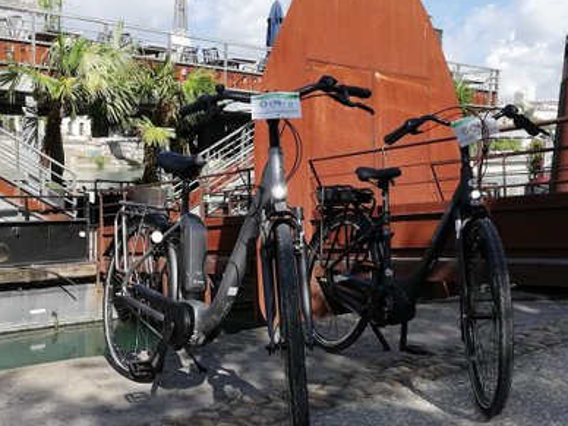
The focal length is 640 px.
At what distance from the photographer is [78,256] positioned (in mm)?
11582

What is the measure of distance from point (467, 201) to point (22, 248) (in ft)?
30.3

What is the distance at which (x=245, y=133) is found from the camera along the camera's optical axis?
1719 cm

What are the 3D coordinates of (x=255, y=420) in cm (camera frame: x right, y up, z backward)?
(-15, -109, -334)

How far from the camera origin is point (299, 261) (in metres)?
3.13

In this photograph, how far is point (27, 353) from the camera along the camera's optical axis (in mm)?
9960

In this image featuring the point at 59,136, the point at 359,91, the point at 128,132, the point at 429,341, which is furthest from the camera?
the point at 128,132

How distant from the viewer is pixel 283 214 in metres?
3.07

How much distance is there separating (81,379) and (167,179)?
37.9ft

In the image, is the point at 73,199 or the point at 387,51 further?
the point at 73,199

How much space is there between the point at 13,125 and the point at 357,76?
21013mm

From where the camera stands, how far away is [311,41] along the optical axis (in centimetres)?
742

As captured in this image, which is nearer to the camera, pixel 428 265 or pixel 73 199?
pixel 428 265

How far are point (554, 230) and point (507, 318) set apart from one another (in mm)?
3849

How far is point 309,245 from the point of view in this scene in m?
4.83

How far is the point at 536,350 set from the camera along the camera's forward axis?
4.71m

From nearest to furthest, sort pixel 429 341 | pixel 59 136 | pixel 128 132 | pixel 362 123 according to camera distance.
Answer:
pixel 429 341 → pixel 362 123 → pixel 59 136 → pixel 128 132

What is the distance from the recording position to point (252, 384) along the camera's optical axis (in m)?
4.00

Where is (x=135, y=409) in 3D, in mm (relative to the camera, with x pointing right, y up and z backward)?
(-827, -1090, -3500)

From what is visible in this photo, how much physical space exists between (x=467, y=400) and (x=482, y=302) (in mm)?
606

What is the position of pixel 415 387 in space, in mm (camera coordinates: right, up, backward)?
(782, -1046, -3909)

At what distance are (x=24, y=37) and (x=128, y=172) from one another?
84.6 ft

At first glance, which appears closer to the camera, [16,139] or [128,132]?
[16,139]
